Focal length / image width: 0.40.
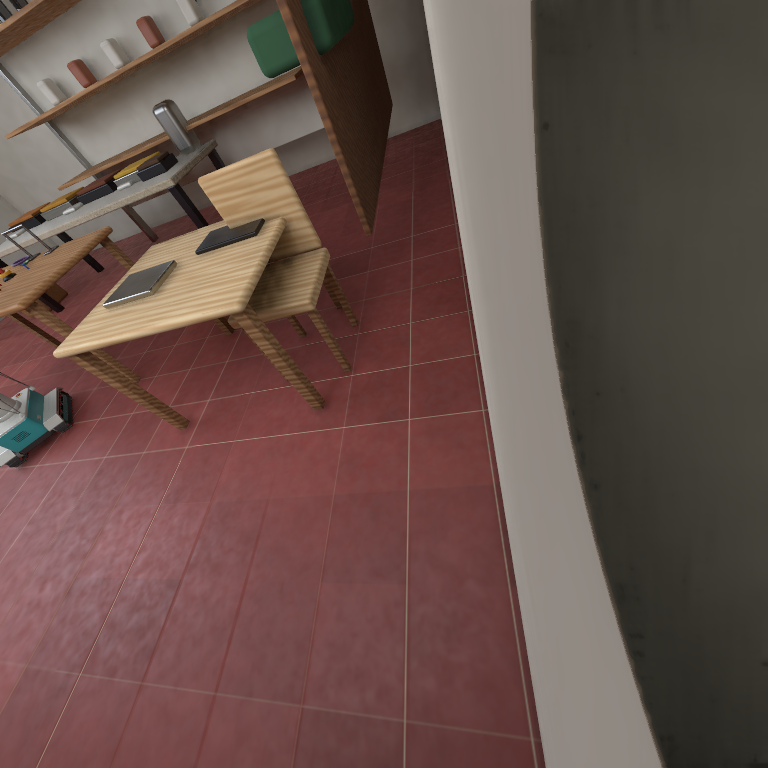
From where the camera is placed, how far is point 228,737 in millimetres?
997

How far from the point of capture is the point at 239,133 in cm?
364.6

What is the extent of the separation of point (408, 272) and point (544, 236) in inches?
76.21

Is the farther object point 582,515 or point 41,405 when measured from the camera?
point 41,405

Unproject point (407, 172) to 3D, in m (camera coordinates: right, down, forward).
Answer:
(0.231, -2.075, 3.250)

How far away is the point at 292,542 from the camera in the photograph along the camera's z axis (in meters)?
1.31

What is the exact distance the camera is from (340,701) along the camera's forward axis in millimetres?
964

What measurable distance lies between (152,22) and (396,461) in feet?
14.48

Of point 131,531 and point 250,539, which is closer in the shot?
point 250,539

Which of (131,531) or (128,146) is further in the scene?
(128,146)

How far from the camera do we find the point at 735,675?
0.14 metres

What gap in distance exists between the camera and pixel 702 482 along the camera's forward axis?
14.4cm

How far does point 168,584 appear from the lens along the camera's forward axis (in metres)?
1.37

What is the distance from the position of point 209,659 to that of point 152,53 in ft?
13.84

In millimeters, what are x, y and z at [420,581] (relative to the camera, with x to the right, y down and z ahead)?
(120, 647, 1085)

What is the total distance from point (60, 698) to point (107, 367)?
130.0cm

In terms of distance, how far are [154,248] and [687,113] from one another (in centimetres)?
240.5

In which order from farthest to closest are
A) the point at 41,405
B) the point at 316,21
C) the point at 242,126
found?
the point at 242,126 → the point at 41,405 → the point at 316,21

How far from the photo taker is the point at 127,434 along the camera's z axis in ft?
6.88

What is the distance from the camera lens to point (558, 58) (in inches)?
9.10

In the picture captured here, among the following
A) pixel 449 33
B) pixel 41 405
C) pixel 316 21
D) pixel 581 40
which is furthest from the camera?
pixel 41 405

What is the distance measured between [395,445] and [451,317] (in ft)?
2.61

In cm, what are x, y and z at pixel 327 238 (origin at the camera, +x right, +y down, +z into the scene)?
(-49.7, -128.1, 291.6)
